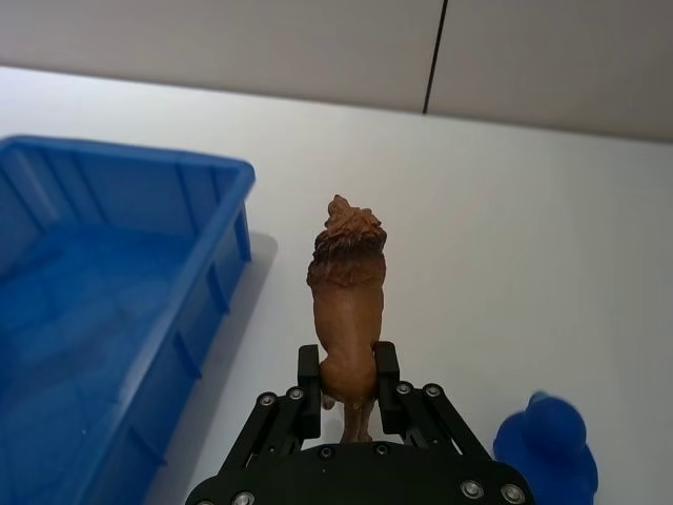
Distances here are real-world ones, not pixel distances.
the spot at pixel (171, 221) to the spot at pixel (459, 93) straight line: 33.3 centimetres
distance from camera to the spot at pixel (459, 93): 45.3 centimetres
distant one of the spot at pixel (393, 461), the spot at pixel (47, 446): the spot at pixel (47, 446)
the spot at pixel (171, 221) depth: 30.7 centimetres
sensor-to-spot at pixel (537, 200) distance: 36.7 centimetres
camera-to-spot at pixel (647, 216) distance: 35.7 centimetres
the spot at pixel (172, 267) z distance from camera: 29.6 centimetres
